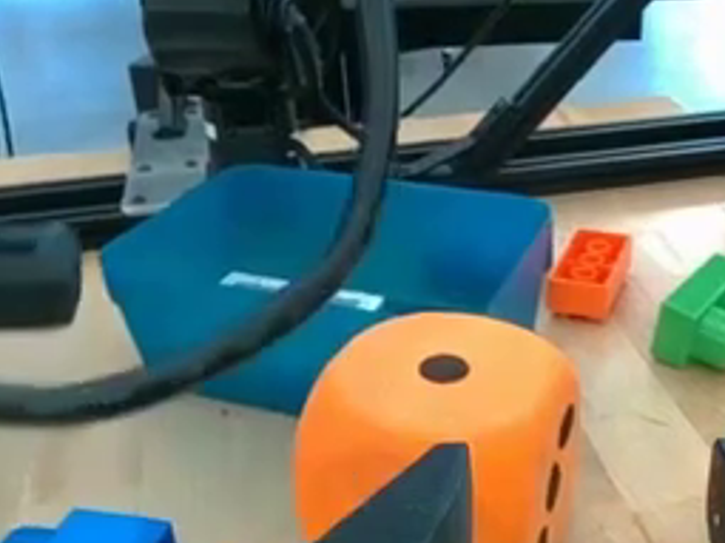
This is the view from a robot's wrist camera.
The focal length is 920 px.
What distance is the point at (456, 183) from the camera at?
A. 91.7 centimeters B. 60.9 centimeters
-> B
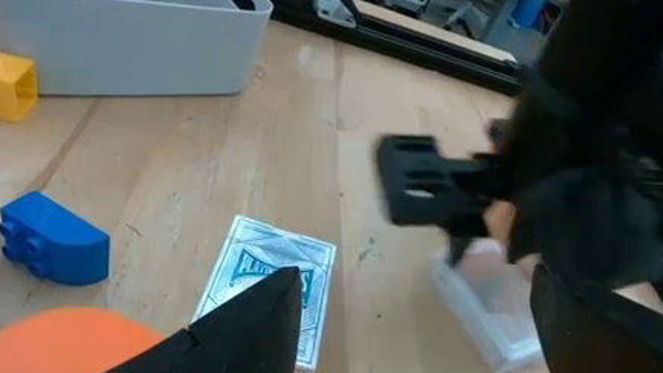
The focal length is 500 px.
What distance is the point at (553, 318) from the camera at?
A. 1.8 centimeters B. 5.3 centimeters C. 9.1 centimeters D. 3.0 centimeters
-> C
